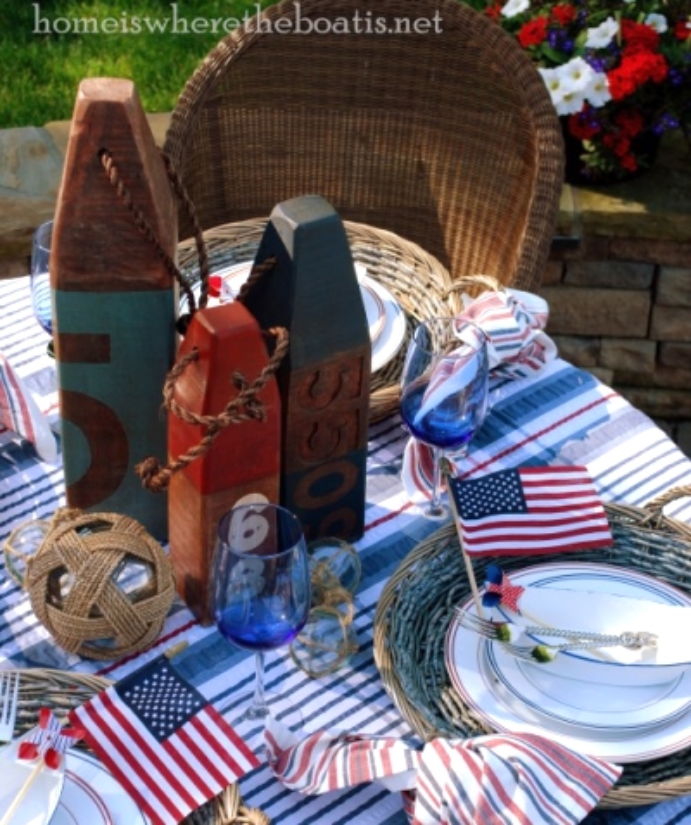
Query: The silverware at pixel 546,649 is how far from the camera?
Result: Approx. 2.00 m
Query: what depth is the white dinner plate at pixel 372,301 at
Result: Approx. 2.51 m
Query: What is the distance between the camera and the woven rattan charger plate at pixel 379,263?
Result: Approx. 2.64 m
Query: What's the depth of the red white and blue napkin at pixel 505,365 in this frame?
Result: Approx. 2.47 m
